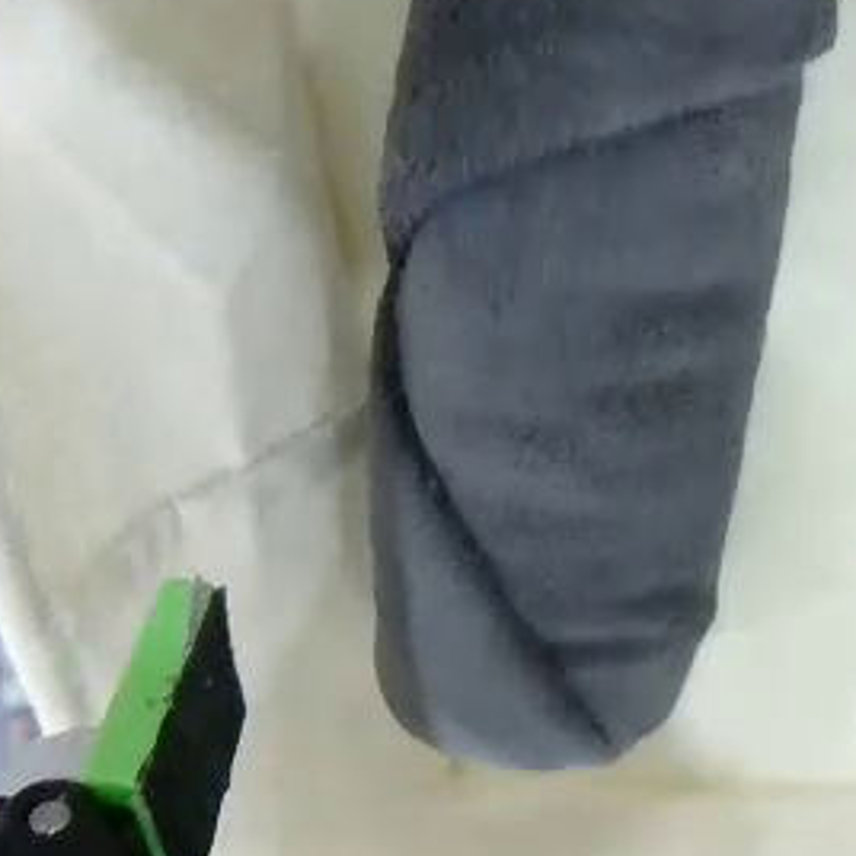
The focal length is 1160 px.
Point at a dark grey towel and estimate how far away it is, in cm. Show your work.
Location: (589, 263)
Edge pixels: (386, 229), (770, 295)
Apparent size = sqrt((770 - 386)**2 + (295 - 229)**2) = 390 px
Physical size ~ 7.2 cm
Distance = focal length * physical size / apparent size = 1160 * 7.2 / 390 = 21.4 cm
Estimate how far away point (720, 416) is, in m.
0.222
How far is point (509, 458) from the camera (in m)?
0.225
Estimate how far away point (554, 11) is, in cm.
18.1
